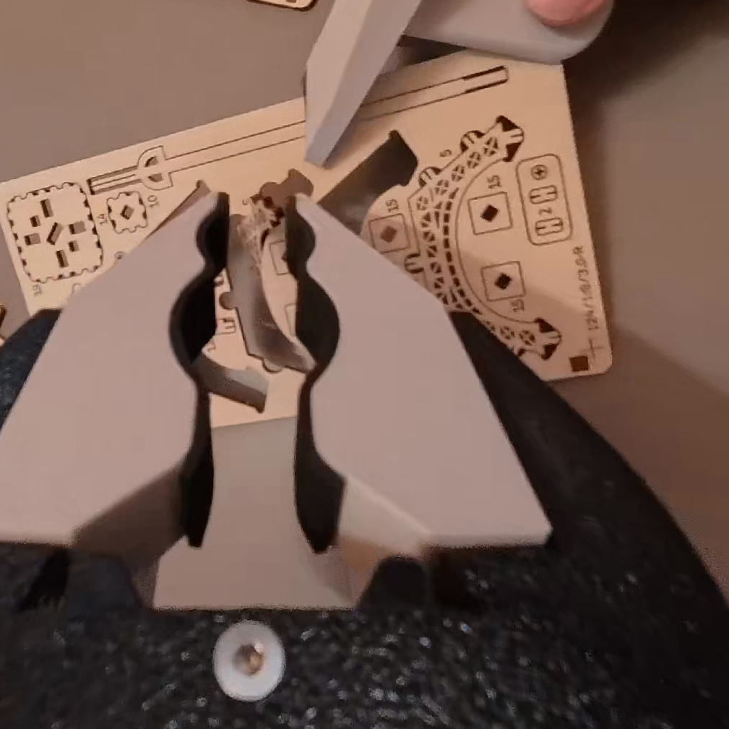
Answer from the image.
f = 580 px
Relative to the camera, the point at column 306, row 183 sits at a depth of 16 cm.
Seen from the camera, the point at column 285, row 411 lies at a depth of 19 cm.
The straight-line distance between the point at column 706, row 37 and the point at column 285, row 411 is 16 cm.
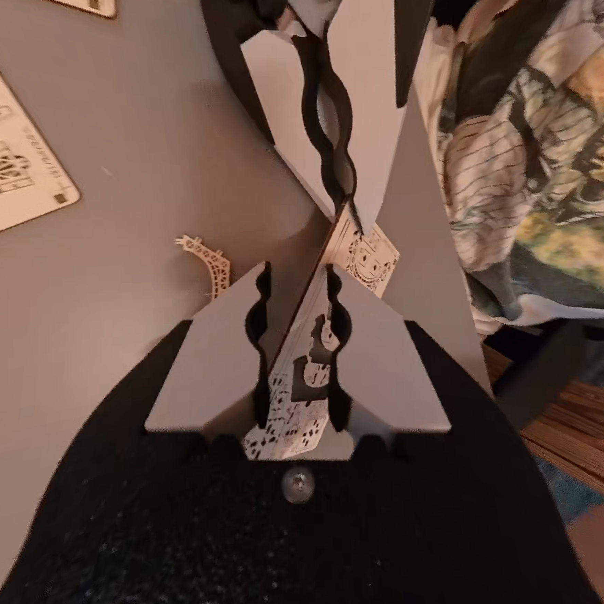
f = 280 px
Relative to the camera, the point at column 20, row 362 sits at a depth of 14 cm.
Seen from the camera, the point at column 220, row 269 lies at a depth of 17 cm.
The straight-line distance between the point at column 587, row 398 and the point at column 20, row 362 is 104 cm.
